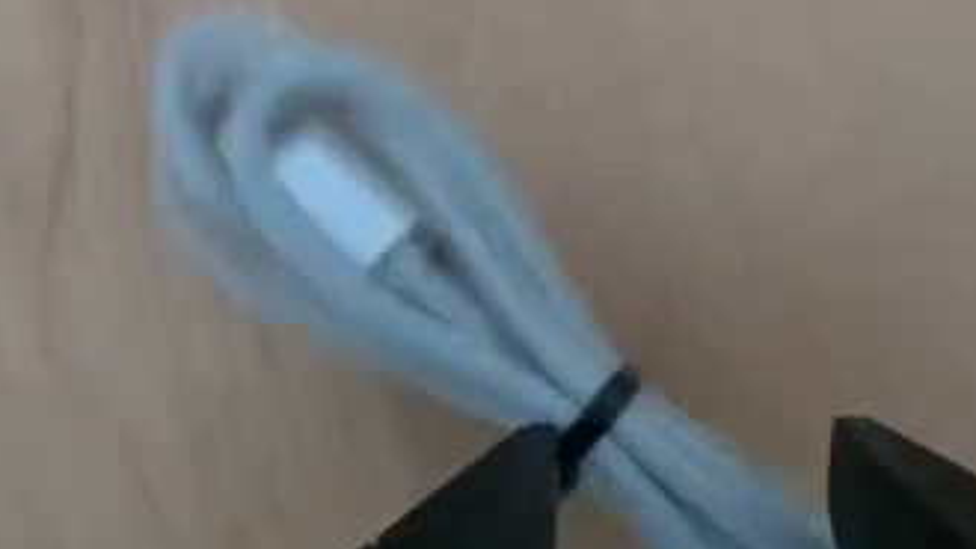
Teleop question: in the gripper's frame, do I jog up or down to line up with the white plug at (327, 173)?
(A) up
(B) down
A
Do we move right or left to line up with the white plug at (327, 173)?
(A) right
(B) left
B
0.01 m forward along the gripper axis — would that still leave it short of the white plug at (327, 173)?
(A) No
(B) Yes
B
